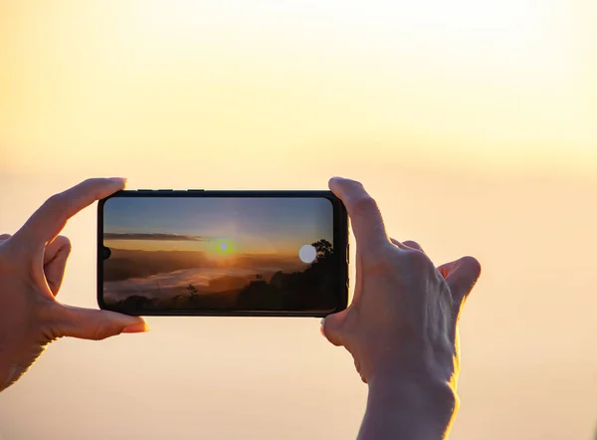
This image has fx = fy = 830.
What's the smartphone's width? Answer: For the smartphone, the width is 7.9 cm.
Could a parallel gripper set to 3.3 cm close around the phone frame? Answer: Nope
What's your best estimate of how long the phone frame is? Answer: The longest measurement of the phone frame is around 15.9 cm.
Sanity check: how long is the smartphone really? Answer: Based on the photo, the length of the smartphone is estimated at 15.9 cm.
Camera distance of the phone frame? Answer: From the lens, the phone frame is about 52.9 cm away.
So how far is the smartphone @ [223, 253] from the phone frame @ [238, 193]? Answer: Measured point to point, the smartphone @ [223, 253] and the phone frame @ [238, 193] are 4.0 cm apart.
